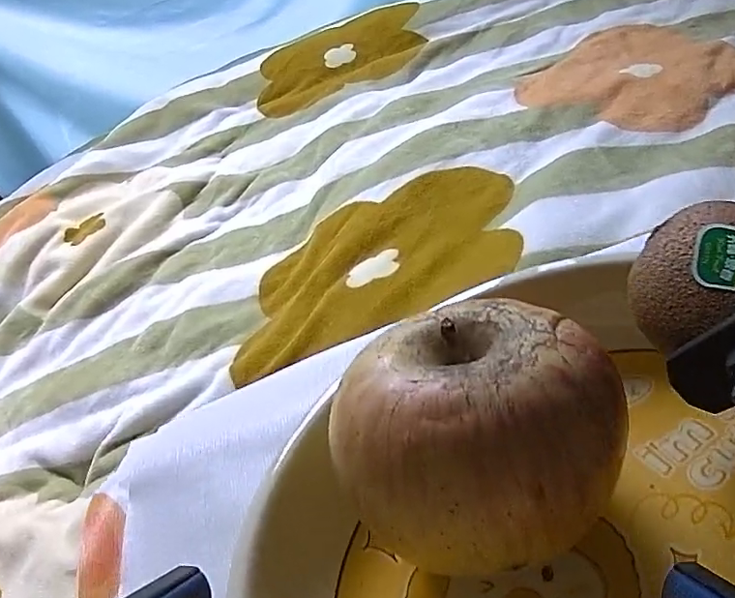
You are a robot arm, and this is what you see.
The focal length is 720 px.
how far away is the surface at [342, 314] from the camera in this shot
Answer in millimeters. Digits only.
596
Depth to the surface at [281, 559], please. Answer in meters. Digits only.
0.183
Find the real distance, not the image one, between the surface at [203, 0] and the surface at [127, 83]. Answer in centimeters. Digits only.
23.0
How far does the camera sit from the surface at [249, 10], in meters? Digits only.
1.391
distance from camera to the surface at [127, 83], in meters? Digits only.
1.406
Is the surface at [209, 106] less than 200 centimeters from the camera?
Yep.
